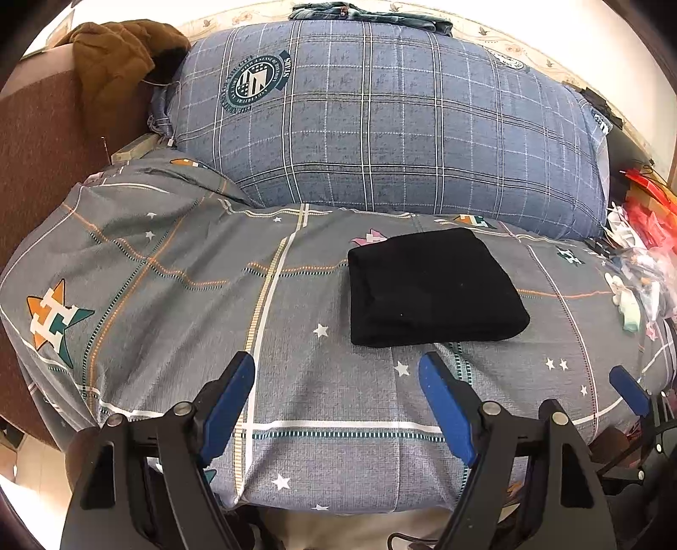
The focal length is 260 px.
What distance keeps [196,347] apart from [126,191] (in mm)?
294

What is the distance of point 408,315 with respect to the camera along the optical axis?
0.759 feet

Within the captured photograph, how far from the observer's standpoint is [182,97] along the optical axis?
0.403 meters

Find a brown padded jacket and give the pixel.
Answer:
(118,63)

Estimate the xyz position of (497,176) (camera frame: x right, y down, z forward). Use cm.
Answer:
(36.3, -24.5, 47.0)

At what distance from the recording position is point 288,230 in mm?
444

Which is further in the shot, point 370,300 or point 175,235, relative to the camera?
point 175,235

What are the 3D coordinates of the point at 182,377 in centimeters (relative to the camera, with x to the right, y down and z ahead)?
(-16.7, 10.0, 23.4)

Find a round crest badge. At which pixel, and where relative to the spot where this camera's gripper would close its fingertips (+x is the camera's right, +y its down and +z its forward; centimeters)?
(254, 82), offset (-17.3, -46.0, 27.4)

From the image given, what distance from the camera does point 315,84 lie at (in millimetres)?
410

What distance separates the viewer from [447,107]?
41.7 centimetres

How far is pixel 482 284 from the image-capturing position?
9.78 inches

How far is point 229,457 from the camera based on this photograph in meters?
0.189

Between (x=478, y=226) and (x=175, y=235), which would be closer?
(x=175, y=235)

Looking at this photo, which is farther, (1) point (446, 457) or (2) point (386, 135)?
(2) point (386, 135)

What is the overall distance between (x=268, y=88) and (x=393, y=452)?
626mm

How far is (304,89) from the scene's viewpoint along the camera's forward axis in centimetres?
41.4

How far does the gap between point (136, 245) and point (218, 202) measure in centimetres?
19.2

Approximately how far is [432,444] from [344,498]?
0.095 metres
